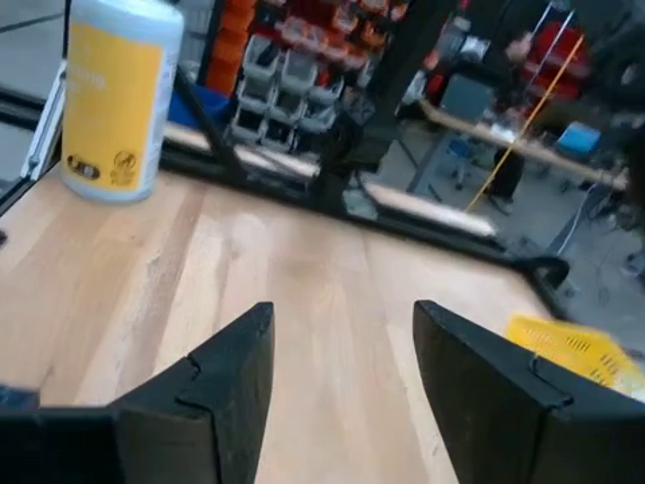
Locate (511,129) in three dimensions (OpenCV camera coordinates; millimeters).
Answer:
(1019, -608, 2407)

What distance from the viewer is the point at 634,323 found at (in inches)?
114.27

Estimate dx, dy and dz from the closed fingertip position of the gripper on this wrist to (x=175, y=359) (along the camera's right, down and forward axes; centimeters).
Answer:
(-12.8, 7.9, 24.7)

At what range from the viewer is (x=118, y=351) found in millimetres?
341

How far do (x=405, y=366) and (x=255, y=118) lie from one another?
194.3 centimetres

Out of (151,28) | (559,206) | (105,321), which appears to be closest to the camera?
(105,321)

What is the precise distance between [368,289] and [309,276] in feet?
0.259

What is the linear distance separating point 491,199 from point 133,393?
4.082 m

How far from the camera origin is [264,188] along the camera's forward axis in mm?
632

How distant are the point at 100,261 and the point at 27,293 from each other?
7.4 centimetres

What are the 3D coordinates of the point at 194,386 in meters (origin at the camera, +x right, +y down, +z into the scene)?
(-0.019, 0.021, 0.062)

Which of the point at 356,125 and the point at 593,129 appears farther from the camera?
the point at 593,129

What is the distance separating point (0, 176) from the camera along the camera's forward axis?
1683mm

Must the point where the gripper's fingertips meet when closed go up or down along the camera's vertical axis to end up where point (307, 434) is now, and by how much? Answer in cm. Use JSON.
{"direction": "down", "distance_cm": 13.5}

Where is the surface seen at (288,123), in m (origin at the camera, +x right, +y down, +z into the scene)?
(-0.176, -0.597, 2.185)

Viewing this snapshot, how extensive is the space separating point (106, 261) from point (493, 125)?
231.5 cm

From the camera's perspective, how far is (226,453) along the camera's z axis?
0.064 m

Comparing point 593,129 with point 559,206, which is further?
point 559,206

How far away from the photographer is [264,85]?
2116 mm

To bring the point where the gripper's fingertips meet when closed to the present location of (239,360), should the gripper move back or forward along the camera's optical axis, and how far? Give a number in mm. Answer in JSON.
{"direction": "back", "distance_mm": 39}

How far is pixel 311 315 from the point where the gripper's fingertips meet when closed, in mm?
364

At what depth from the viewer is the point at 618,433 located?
0.047 meters

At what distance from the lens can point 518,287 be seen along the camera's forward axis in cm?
71.3

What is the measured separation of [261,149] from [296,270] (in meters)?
0.321

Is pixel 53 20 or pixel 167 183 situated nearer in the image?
pixel 167 183

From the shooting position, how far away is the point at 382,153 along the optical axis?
2.000 ft

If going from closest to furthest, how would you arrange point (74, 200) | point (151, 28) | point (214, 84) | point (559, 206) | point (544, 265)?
point (151, 28)
point (74, 200)
point (544, 265)
point (214, 84)
point (559, 206)
